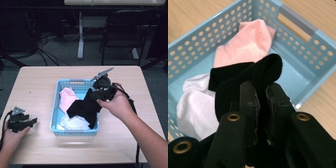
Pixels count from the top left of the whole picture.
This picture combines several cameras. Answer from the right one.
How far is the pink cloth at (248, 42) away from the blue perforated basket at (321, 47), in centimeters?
Around 14.5 cm, point to point.
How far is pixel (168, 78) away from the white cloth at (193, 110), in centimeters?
Around 8.1 cm, point to point.
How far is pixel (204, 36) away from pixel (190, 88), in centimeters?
Around 10.2 cm, point to point.
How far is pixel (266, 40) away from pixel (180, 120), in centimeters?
Around 22.4 cm, point to point.
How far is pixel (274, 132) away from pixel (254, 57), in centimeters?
Around 25.2 cm, point to point.
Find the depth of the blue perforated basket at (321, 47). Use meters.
That's 0.267 m.
